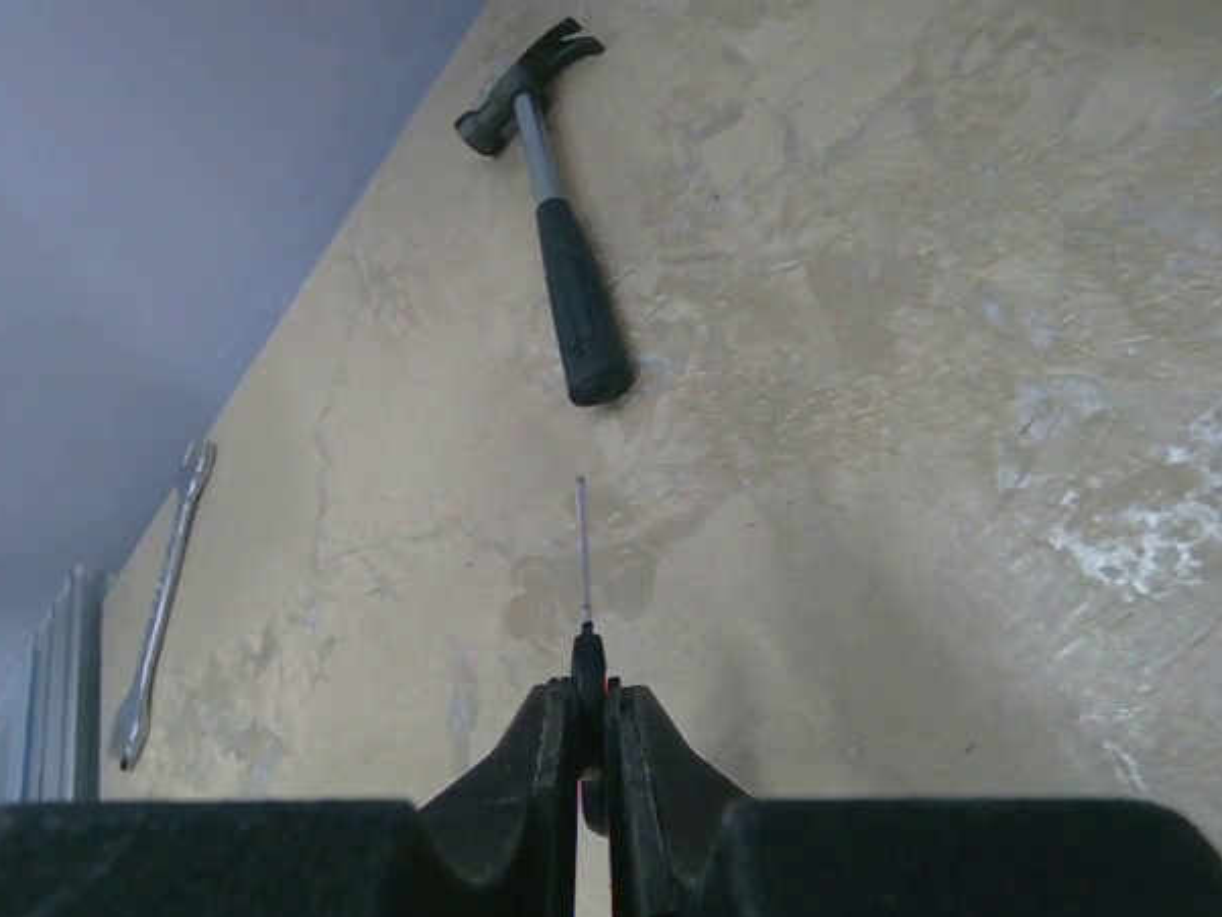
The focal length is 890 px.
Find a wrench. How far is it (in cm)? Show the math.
Position in the image: (127, 743)
Opposite edges: (121, 769), (201, 439)
Size in pixels = √((201 - 121)² + (769 - 439)²) = 340 px
Physical size ≈ 17.4 cm
Depth = focal length × physical size / size in pixels = 890 × 17.4 / 340 = 45.5 cm
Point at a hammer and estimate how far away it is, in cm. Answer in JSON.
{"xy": [511, 112], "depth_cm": 33.6}
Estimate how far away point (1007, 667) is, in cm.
15.7
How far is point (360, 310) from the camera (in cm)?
39.6
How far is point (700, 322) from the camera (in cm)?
23.9
